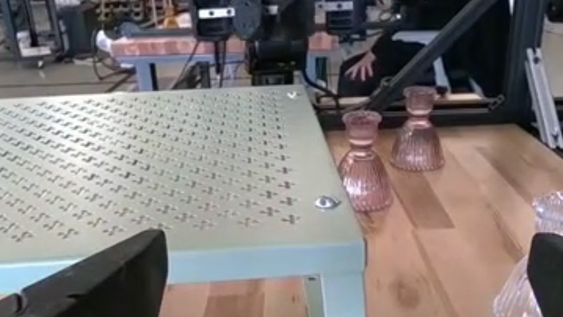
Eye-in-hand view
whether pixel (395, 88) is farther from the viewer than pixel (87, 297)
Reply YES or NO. YES.
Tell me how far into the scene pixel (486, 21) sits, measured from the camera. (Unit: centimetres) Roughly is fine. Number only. 78
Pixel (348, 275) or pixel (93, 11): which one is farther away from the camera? pixel (93, 11)
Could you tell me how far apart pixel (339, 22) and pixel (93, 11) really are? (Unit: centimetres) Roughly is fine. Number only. 387
